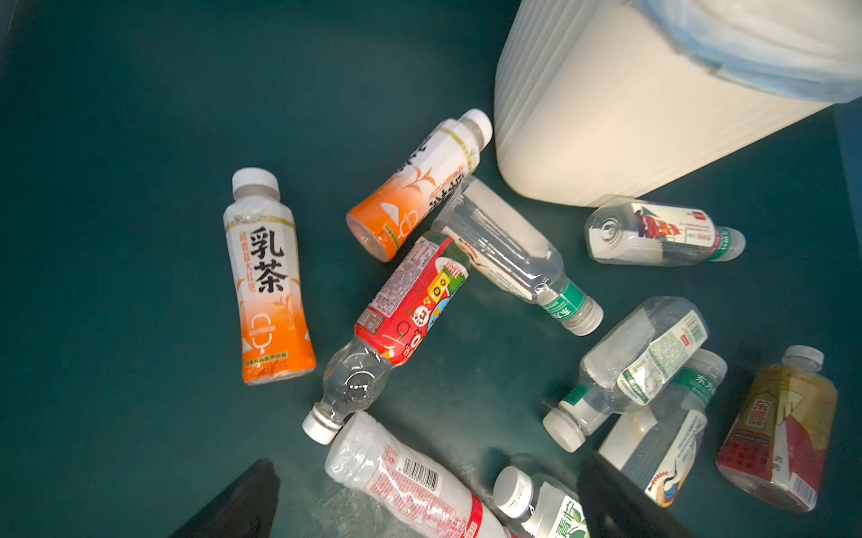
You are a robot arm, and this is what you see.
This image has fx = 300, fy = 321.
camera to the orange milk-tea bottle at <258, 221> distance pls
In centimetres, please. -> approx. 26.6 cm
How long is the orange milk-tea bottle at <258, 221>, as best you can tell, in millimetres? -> approx. 183 mm
